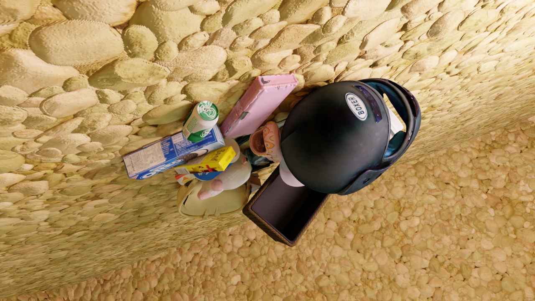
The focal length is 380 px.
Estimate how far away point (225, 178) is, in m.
1.04
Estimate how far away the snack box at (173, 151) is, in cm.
87.0
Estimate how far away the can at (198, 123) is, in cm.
76.9
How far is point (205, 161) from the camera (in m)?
0.88
